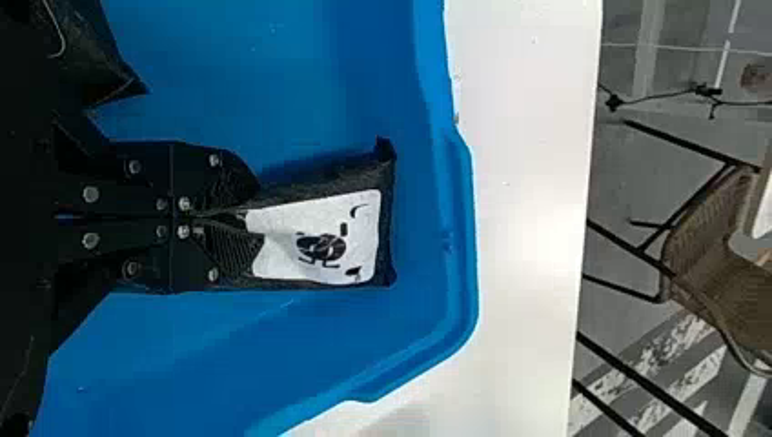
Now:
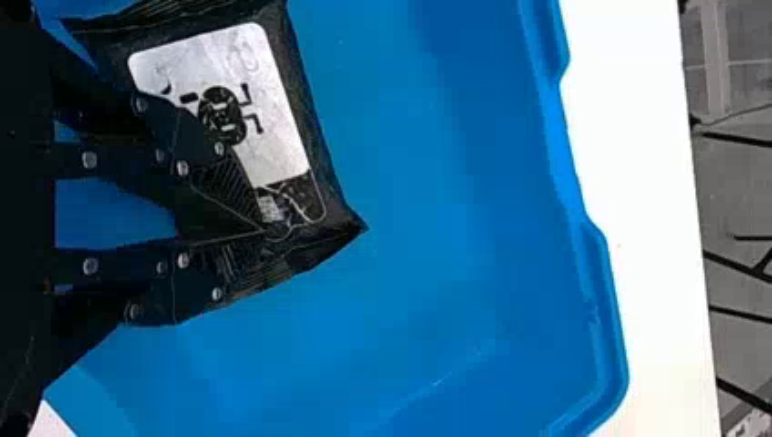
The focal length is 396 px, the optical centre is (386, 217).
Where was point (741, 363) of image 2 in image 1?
[611, 329]
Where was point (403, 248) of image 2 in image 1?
[242, 140]
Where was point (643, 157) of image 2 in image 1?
[548, 96]
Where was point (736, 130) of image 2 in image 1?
[653, 123]
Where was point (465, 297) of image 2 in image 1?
hidden
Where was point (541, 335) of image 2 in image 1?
[400, 267]
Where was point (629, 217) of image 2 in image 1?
[522, 159]
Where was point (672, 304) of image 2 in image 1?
[551, 259]
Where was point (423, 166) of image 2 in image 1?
[277, 39]
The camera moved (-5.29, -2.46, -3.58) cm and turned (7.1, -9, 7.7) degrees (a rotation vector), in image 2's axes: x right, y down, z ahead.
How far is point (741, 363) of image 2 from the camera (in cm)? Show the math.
Same point in image 1: (611, 329)
Lens distortion: small
Without the rotation = (611, 329) rotated by (-7.1, 9, -7.7) degrees = (734, 360)
Parallax in x = 734 - 741 = -7 px, too small to triangulate
Estimated depth ≈ 195.3 cm
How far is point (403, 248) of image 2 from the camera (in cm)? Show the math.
Same point in image 1: (242, 140)
Lens distortion: small
Without the rotation = (242, 140) rotated by (-7.1, 9, -7.7) degrees = (305, 207)
Parallax in x = 305 - 403 = -98 px
Pixels from centre = 305 - 386 = -81 px
Depth = (focal length · move right - pixels from centre · move ahead) / parallax = (396 · (-5.29) - (-81) · (-3.58)) / (-98) = (-2094.84 - 289.98) / (-98) = -2384.82 / (-98) = 24.3 cm
